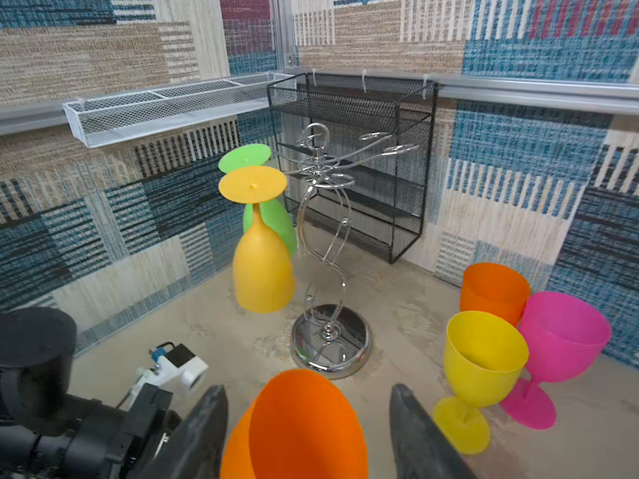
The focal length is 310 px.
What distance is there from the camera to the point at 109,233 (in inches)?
24.08

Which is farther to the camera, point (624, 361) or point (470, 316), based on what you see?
point (624, 361)

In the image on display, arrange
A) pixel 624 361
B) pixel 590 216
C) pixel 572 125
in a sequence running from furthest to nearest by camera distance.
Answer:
pixel 624 361 → pixel 590 216 → pixel 572 125

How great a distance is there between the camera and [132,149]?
1.938 feet

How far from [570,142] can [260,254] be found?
49.4cm

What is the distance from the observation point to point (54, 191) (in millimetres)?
522

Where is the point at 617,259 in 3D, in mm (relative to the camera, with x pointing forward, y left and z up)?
(509, -469, -28)

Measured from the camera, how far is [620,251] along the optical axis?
50.3 centimetres

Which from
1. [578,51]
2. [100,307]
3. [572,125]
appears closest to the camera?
[578,51]

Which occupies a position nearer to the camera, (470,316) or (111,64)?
(470,316)

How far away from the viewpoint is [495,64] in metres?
0.501

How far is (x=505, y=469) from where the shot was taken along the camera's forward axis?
0.419 metres

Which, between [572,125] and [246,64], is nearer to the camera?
[572,125]

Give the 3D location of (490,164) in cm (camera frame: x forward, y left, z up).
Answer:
(57.4, -31.0, 12.8)

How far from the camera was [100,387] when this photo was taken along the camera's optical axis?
20.63 inches

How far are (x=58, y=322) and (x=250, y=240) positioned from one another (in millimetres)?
197

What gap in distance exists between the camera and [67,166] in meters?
0.524

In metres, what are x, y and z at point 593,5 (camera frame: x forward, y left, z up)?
(0.409, -0.355, 0.284)

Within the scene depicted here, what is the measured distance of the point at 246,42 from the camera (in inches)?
27.29

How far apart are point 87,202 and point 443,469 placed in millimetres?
689

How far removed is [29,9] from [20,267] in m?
0.385

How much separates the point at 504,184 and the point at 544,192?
6.1cm

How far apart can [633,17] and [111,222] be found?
34.14 inches
